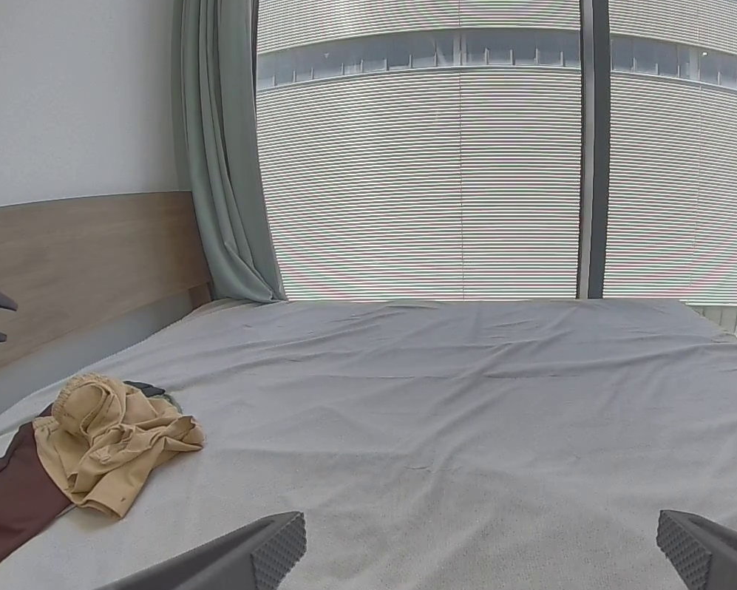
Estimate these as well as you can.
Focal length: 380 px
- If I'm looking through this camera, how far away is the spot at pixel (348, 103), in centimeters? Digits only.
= 150.2
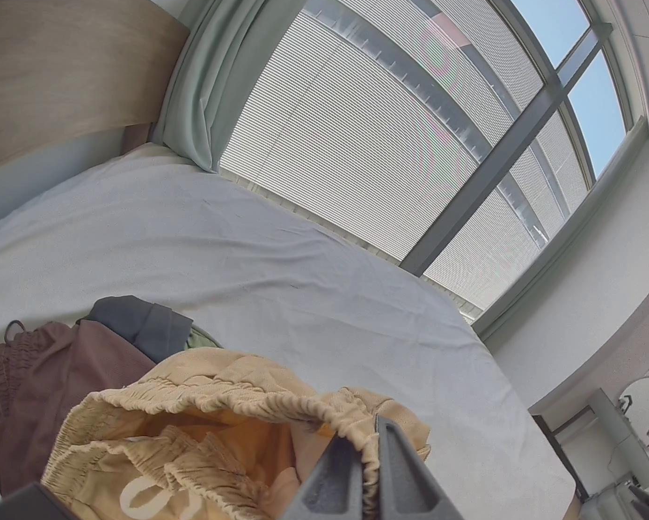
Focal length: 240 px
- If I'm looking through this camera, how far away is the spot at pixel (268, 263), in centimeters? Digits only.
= 67.9
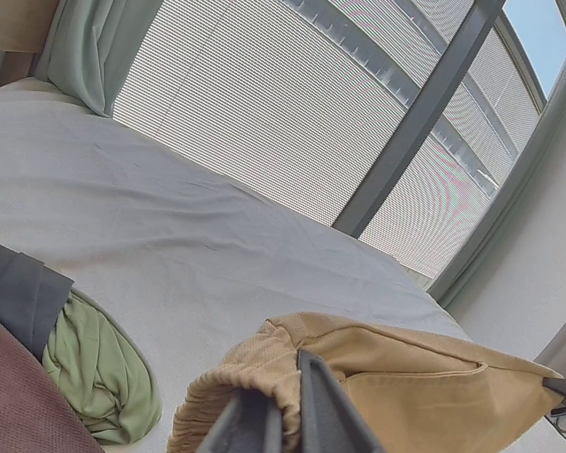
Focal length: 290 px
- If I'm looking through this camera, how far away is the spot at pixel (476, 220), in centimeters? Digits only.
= 189.8
